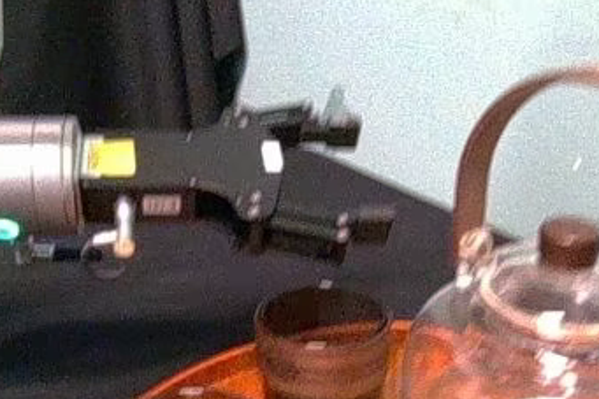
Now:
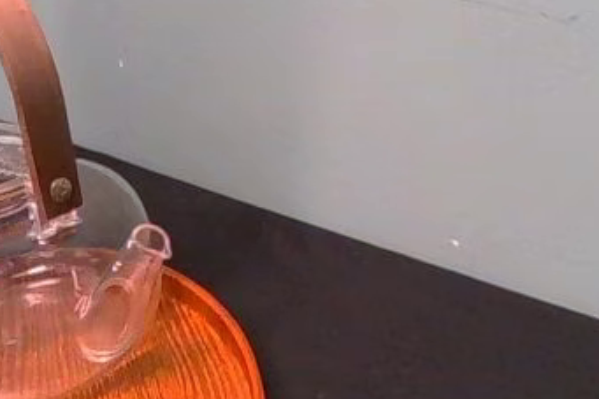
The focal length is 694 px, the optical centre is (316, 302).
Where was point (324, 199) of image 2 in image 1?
out of view
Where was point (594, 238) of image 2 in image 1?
out of view
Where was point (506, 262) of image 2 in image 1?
out of view
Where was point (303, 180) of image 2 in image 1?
out of view
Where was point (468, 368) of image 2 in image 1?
out of view
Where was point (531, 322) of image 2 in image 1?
out of view
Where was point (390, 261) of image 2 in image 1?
out of view
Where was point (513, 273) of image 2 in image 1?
out of view
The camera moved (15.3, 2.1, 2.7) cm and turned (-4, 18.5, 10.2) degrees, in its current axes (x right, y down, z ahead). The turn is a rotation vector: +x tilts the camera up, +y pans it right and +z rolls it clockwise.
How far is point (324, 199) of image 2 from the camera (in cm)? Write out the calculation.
In image 1: out of view, so can't triangulate
Depth ~ 45.4 cm
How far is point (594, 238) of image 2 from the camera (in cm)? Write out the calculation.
In image 1: out of view, so can't triangulate
Depth ~ 34.8 cm
